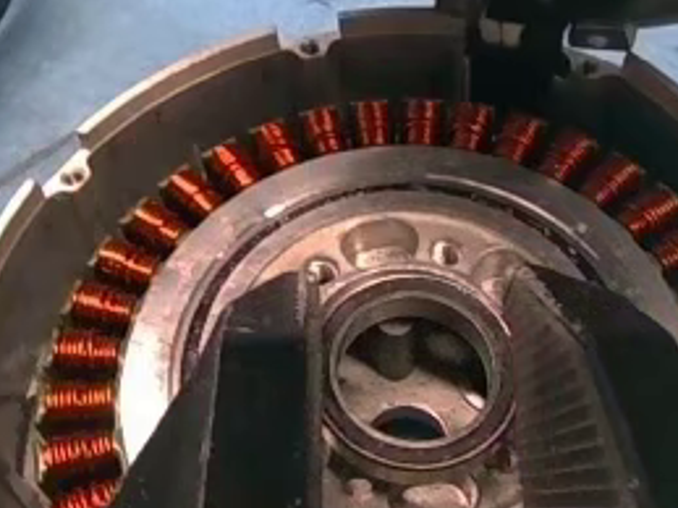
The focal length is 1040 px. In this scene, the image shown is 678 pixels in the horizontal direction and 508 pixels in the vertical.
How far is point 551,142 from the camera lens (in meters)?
0.122

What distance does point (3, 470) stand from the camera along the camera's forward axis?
10.3cm

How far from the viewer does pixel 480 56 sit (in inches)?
5.05

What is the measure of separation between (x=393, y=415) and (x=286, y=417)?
1.43 inches

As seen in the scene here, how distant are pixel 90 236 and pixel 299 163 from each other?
0.086 feet

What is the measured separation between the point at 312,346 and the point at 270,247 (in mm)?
27

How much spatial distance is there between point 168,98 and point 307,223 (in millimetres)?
25

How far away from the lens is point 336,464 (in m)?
0.100

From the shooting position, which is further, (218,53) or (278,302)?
(218,53)

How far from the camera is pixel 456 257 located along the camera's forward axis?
0.111 m

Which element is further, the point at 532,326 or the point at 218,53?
the point at 218,53

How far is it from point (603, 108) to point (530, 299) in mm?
42

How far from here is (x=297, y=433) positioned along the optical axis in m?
0.074

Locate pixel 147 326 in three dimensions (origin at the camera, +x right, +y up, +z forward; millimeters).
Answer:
(-20, -8, 109)

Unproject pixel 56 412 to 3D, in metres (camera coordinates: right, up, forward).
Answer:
(-0.029, -0.016, 0.107)

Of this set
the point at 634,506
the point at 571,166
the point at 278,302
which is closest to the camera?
the point at 634,506

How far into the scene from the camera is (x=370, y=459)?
3.88 inches

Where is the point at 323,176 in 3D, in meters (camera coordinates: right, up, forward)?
(-0.002, 0.009, 0.114)

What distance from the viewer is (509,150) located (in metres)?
0.119

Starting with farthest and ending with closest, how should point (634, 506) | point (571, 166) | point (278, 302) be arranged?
point (571, 166), point (278, 302), point (634, 506)

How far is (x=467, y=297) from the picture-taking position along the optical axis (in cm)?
10.7
